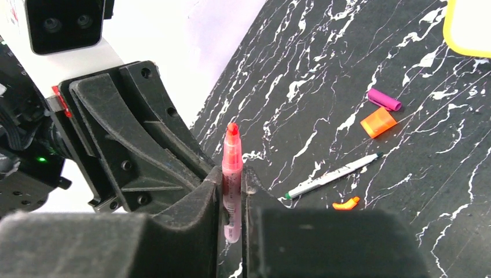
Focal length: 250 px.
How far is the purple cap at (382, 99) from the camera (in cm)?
29.3
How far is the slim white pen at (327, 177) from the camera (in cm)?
31.5
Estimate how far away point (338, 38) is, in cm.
39.2
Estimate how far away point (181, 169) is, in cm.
15.6
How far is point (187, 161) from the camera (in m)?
0.165
